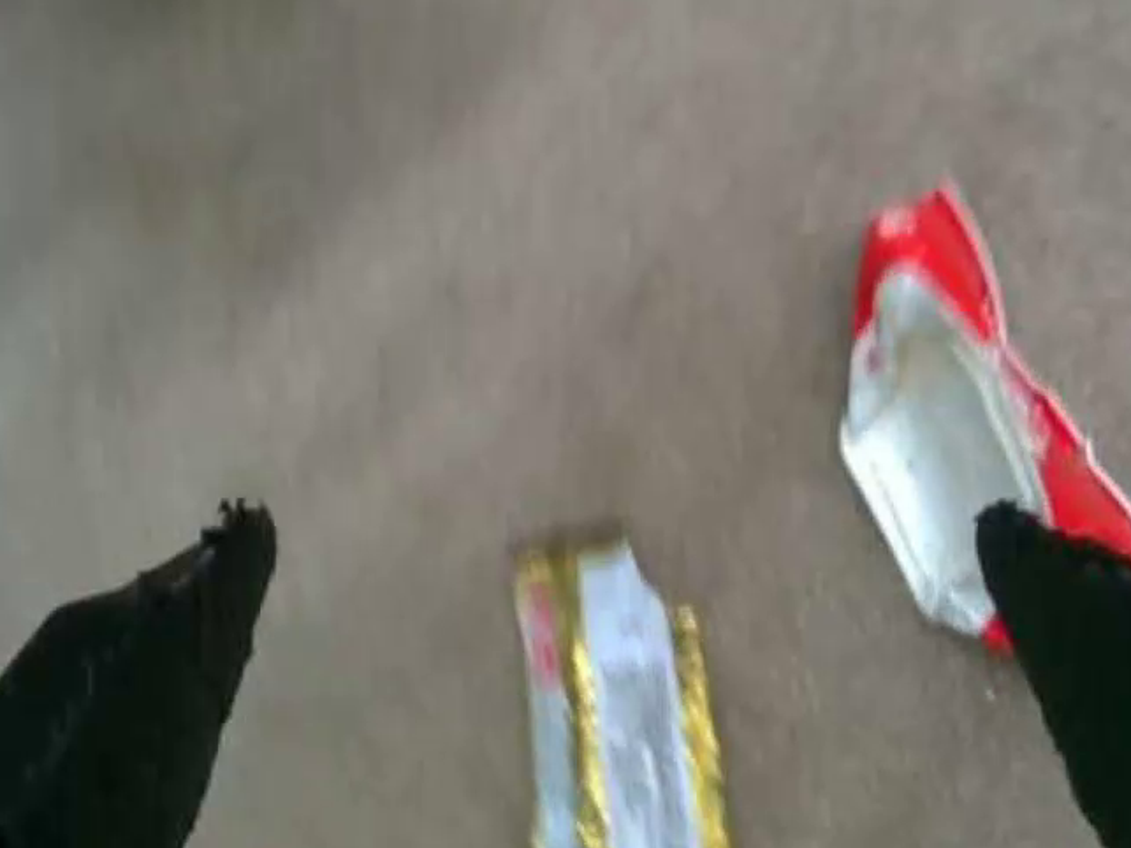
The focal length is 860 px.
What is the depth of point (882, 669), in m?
0.349
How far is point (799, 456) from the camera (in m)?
0.375
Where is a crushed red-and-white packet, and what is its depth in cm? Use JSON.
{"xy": [971, 419], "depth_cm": 32.3}
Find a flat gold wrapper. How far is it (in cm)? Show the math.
Location: (635, 820)
Edges: (533, 824), (725, 810)
Apparent size = sqrt((725 - 533)^2 + (824 - 810)^2) = 193 px
True size: about 7.5 cm
Distance = focal length * true size / apparent size = 860 * 7.5 / 193 = 33.4 cm
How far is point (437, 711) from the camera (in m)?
0.361
